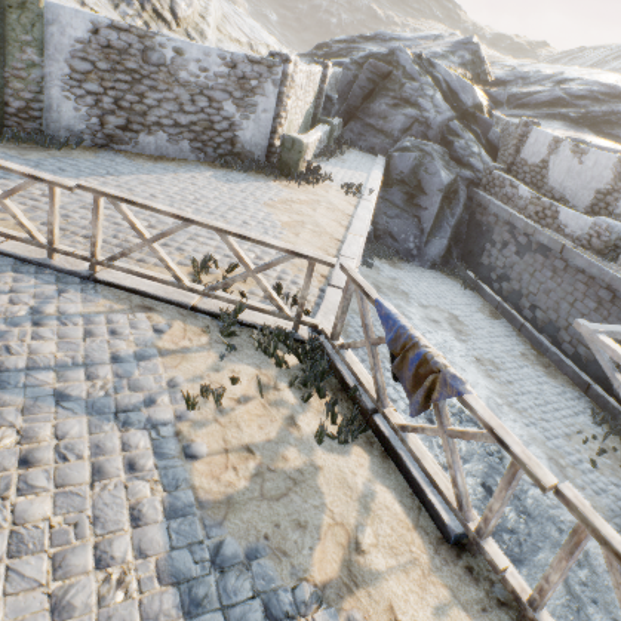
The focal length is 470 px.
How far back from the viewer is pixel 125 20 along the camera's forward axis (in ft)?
51.1

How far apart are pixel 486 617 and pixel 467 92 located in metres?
21.9

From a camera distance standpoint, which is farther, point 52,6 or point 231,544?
point 52,6

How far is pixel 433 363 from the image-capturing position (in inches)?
177

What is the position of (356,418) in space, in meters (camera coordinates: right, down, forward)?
(0.52, 1.14, 5.22)

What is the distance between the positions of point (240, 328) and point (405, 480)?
2.88 m

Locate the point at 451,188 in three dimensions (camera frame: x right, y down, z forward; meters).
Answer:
(6.04, -5.22, 19.39)

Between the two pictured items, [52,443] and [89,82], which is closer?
[52,443]

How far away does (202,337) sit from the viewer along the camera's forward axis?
6101mm

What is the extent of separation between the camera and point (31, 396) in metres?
4.74

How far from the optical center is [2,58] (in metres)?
10.3

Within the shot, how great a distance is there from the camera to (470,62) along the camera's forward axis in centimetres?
2614

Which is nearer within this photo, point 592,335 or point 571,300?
point 592,335

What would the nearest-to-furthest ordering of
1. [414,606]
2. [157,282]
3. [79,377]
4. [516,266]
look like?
1. [414,606]
2. [79,377]
3. [157,282]
4. [516,266]

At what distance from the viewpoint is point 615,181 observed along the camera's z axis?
46.8 feet

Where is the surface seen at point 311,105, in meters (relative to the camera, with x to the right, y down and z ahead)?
(0.09, -8.03, 17.86)

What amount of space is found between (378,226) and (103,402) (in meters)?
16.3

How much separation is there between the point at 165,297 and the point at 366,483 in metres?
3.65

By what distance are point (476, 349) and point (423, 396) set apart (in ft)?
34.5

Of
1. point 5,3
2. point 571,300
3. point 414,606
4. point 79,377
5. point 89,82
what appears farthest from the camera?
point 571,300

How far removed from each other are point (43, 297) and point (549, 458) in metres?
10.4

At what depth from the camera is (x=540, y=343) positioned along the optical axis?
15.0 metres

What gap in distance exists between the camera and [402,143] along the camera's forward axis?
1962 cm
